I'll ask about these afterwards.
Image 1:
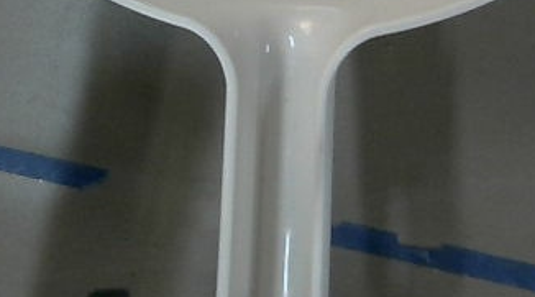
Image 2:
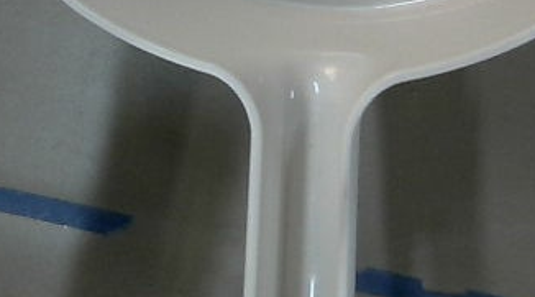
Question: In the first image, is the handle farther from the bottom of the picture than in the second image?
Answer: Yes

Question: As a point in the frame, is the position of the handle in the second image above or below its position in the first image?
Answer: Below

